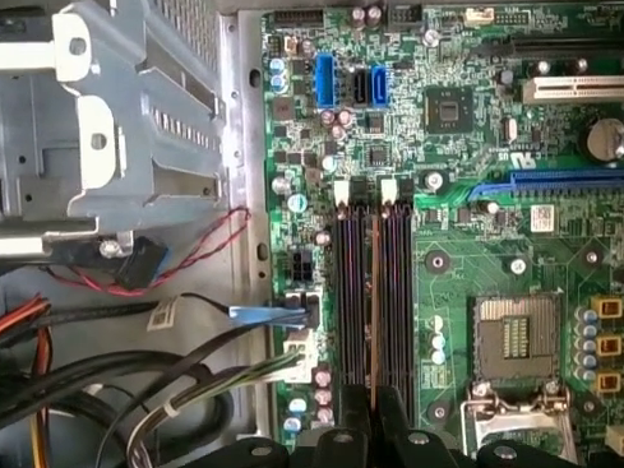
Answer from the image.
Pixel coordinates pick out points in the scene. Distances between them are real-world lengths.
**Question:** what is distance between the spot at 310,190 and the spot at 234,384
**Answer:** 95 millimetres

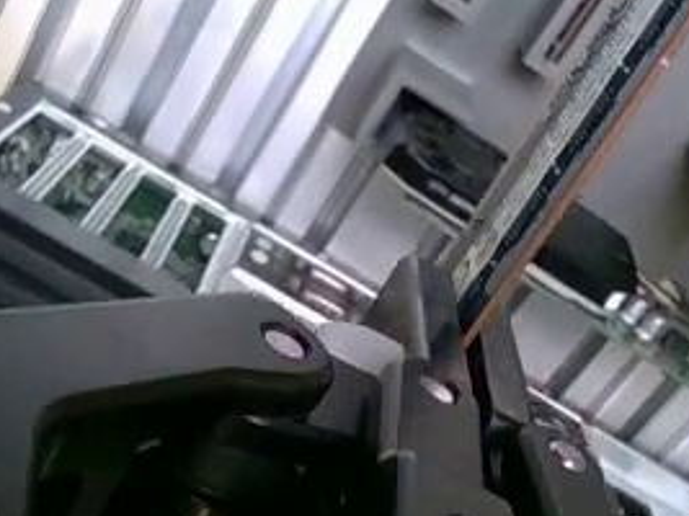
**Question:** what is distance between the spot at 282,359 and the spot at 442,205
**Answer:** 207 millimetres

